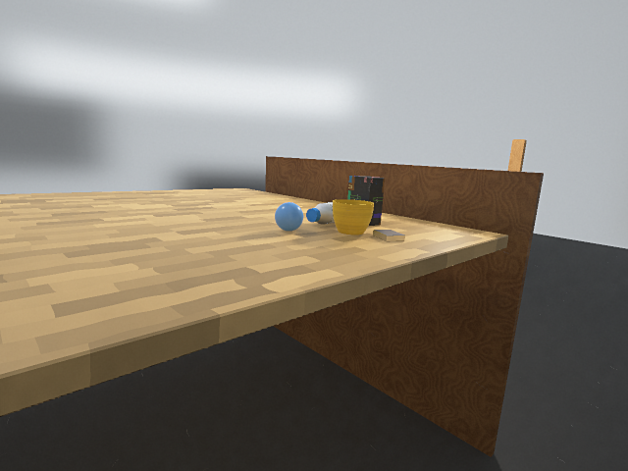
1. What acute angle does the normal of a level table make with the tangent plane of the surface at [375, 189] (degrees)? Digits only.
0
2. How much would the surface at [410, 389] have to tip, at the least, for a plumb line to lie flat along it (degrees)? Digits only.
0
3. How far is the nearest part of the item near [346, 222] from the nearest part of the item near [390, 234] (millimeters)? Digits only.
14
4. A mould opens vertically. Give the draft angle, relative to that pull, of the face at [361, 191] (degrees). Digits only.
0
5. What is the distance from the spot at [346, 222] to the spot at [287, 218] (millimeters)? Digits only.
116
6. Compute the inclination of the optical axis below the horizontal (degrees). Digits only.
12
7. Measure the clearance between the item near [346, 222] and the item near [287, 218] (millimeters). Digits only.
60
